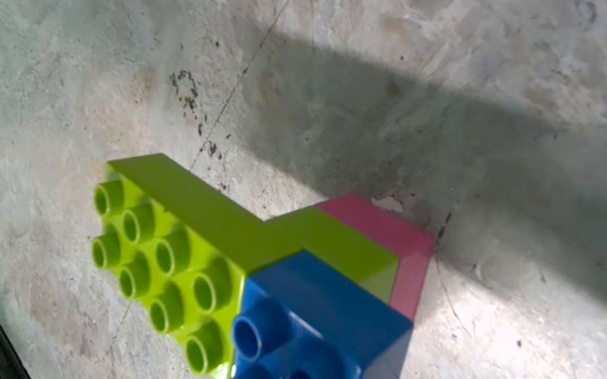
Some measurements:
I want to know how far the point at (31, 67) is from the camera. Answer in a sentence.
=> The distance between the lens and the point at (31, 67) is 12.1 inches.
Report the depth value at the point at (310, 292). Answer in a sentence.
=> The camera is separated from the point at (310, 292) by 3.8 inches.
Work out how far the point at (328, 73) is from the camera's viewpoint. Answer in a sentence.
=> The point at (328, 73) has a depth from the camera of 6.0 inches.
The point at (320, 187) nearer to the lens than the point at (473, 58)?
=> no
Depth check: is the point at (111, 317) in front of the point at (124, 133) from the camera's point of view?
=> no
